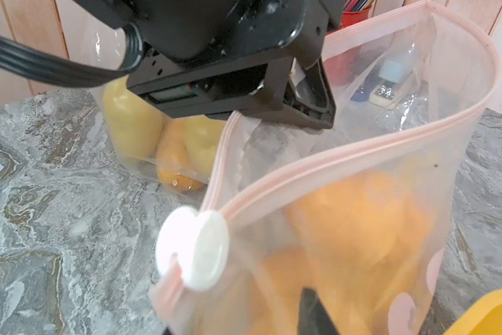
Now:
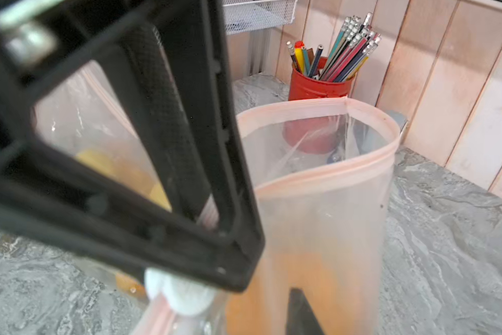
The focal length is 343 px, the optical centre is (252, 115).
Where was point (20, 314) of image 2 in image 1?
[77, 208]
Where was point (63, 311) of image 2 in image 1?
[113, 206]
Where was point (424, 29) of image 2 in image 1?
out of view
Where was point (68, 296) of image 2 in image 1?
[116, 195]
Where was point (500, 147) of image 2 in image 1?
out of view
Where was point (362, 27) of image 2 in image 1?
out of view
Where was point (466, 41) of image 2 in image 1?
out of view
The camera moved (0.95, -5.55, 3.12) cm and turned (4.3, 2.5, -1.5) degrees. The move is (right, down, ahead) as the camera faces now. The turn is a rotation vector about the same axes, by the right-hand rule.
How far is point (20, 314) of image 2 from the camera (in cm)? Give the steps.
In image 1: (77, 208)
Lens distortion: small, but non-square pixels can throw off triangulation
Depth ≈ 30.4 cm
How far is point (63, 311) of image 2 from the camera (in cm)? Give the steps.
In image 1: (113, 206)
Lens distortion: small, but non-square pixels can throw off triangulation
Depth ≈ 30.9 cm
